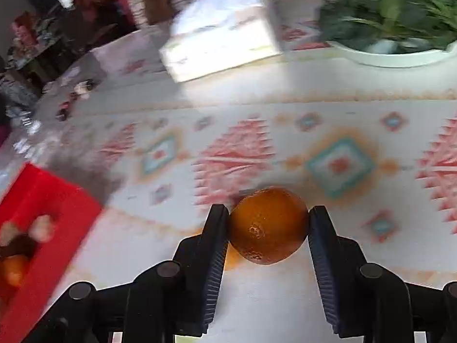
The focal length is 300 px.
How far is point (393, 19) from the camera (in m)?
0.24
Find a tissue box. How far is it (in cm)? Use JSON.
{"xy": [228, 27], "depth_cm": 32.9}
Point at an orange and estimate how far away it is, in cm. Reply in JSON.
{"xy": [268, 224], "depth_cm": 11.3}
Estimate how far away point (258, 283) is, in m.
0.17
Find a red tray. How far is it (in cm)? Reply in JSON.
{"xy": [36, 194], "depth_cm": 33.9}
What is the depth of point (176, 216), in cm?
22.6
